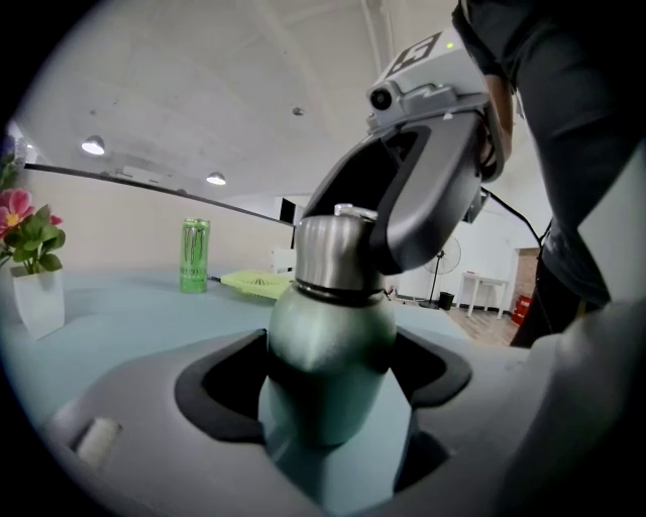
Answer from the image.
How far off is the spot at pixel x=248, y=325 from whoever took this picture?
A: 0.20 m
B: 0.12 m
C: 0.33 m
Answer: A
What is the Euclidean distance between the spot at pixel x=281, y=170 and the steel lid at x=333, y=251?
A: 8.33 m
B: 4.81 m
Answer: B
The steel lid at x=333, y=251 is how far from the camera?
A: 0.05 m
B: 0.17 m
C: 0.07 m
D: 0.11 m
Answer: C
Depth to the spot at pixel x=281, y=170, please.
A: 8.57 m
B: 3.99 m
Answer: B
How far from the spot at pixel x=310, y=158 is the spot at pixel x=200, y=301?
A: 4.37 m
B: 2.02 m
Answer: A
